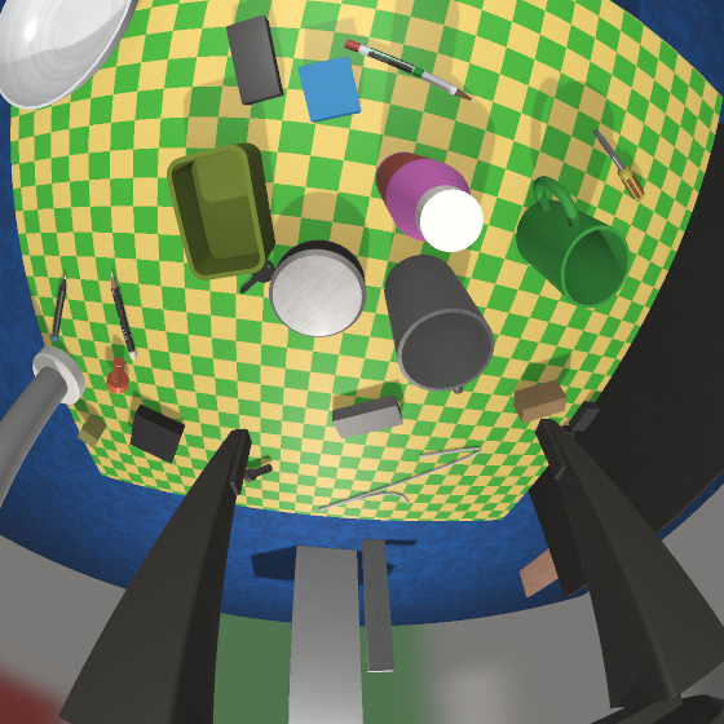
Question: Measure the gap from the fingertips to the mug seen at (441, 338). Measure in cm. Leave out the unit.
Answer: 22.0

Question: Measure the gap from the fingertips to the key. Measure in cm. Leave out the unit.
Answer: 25.3

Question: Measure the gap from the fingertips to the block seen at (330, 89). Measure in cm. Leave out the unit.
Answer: 23.8

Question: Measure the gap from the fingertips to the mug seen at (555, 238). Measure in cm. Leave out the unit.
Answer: 22.2

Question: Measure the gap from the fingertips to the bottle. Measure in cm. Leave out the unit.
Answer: 9.9

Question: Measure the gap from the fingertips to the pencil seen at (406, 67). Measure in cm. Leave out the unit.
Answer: 26.9

